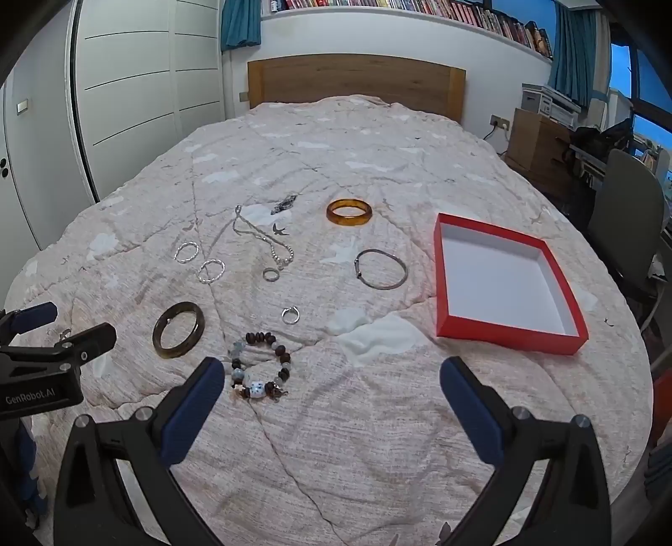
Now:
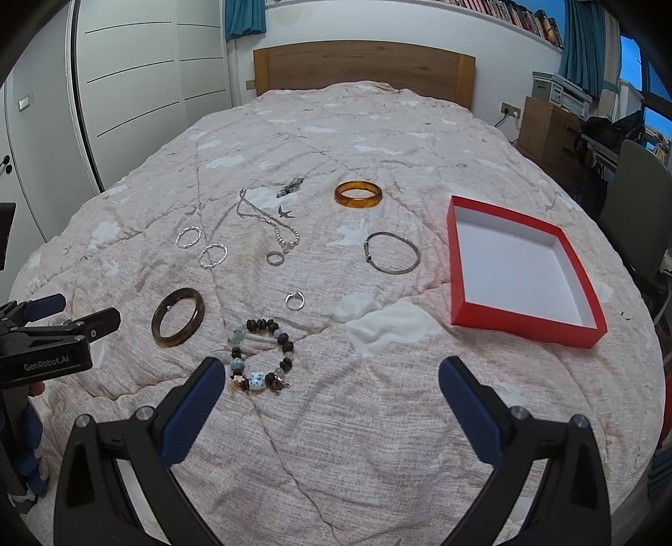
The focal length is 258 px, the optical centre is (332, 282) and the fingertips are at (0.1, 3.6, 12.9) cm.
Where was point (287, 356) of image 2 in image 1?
[285, 366]
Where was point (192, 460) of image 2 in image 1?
[195, 465]
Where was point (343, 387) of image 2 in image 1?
[338, 394]
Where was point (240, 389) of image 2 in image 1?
[241, 398]
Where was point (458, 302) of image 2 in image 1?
[443, 315]
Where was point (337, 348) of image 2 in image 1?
[331, 359]
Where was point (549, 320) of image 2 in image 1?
[531, 330]
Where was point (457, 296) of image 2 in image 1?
[441, 310]
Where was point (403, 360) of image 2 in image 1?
[392, 369]
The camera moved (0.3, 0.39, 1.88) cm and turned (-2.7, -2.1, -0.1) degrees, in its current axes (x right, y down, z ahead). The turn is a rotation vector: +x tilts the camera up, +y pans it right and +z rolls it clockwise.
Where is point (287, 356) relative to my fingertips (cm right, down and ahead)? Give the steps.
Same point in image 1: (285, 366)
Lens distortion: small
With the camera's turn undone = (285, 366) rotated by (2.7, 2.1, 0.1) degrees = (295, 352)
Disparity in x = 295 - 287 = 8 px, too small to triangulate
Depth by eye ≈ 20.9 cm
Right of the camera ≈ -3.8 cm
Down from the camera ≈ 6.2 cm
Offset = (right, down, depth) - fingertips = (-3.8, 6.2, 20.9) - (0.1, 3.6, 12.9) = (-3.9, 2.6, 8.0) cm
Between the fingers? no
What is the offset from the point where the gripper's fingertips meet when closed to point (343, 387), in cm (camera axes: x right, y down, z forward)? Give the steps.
Same point in image 1: (338, 394)
Lens distortion: small
With the camera's turn undone = (338, 394) rotated by (2.7, 2.1, 0.1) degrees = (347, 380)
Disparity in y = 380 - 387 = -7 px, too small to triangulate
Depth by eye ≈ 18.6 cm
Right of the camera ≈ 0.9 cm
Down from the camera ≈ 8.0 cm
Offset = (right, down, depth) - fingertips = (0.9, 8.0, 18.6) - (0.1, 3.6, 12.9) = (0.8, 4.4, 5.7) cm
Between the fingers? no
